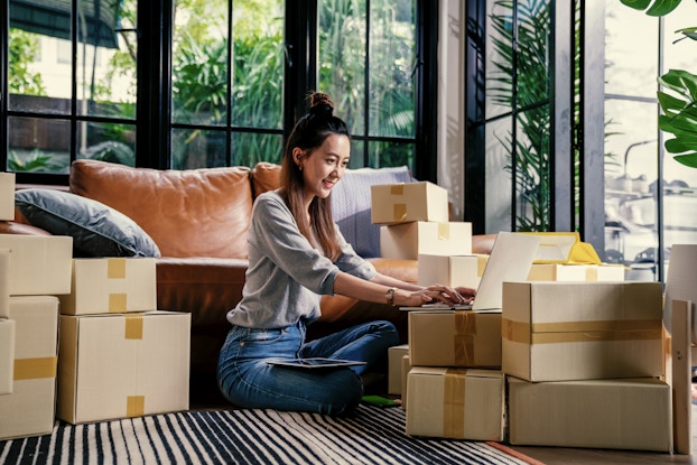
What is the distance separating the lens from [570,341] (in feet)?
5.95

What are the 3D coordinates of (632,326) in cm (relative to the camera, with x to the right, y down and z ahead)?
(70, 23, 186)

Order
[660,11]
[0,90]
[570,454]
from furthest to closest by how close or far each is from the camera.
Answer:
[0,90] > [660,11] > [570,454]

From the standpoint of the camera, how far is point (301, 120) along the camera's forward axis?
234cm

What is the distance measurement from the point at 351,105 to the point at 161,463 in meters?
2.67

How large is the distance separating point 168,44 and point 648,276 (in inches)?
102

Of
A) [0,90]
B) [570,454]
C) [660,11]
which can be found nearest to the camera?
[570,454]

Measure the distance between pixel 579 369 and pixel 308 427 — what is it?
0.69 metres

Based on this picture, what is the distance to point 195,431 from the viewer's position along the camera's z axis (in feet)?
6.26

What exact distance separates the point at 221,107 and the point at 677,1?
219 cm

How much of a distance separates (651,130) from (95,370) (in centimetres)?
282

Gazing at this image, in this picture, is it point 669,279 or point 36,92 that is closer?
point 669,279

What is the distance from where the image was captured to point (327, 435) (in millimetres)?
1875

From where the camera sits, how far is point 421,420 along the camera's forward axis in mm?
1853

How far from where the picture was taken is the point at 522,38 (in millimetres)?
3574

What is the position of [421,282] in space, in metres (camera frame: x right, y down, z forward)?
(0.25, 0.17, 2.58)

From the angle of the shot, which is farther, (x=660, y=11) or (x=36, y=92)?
(x=36, y=92)

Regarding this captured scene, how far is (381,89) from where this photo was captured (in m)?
4.03

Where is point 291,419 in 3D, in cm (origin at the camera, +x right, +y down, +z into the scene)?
(-15, 51, 205)

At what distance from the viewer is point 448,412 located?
184 cm

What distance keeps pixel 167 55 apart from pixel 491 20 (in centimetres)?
164

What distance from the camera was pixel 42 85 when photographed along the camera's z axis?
3492mm
